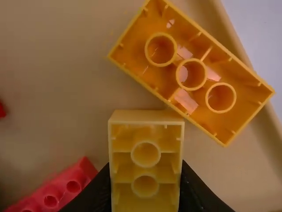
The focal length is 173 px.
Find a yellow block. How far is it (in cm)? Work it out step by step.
Position in the image: (147, 116)
Edges: (109, 160), (181, 160)
Span in the image = 181 − 109 = 72 px
Physical span ≈ 3.1 cm
Depth = focal length × physical span ÷ span in the image = 173 × 3.1 ÷ 72 = 7.4 cm
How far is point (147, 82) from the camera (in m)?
0.077
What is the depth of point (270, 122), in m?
0.094
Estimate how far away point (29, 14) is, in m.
0.088
